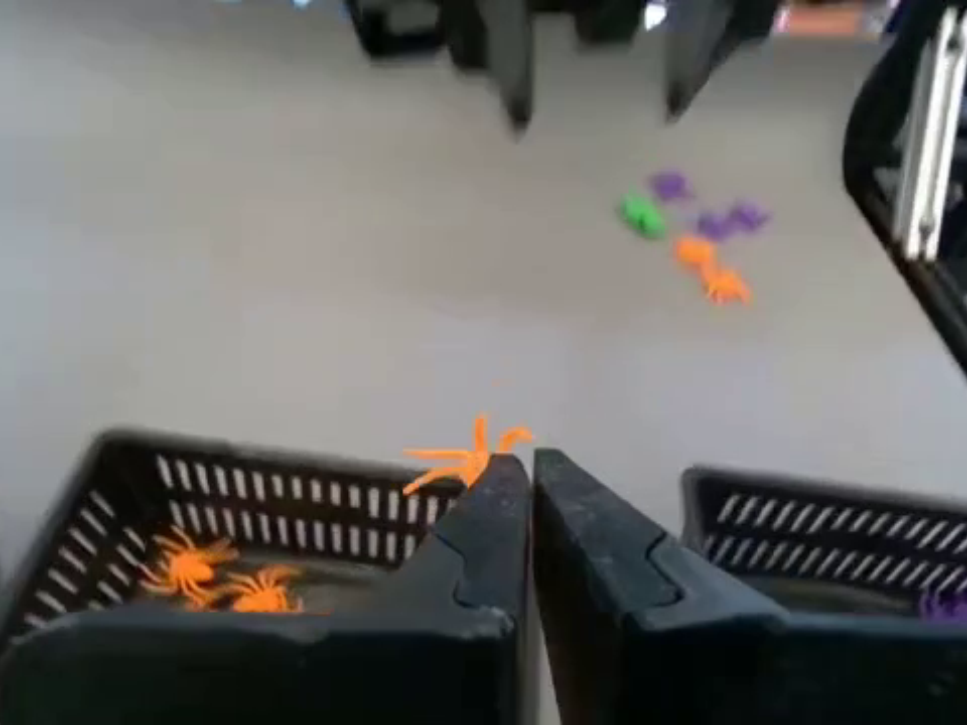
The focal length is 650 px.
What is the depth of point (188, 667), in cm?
3.6
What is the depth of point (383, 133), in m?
0.476
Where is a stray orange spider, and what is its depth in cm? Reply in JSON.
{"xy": [262, 593], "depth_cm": 24.4}
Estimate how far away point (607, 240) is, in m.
0.413
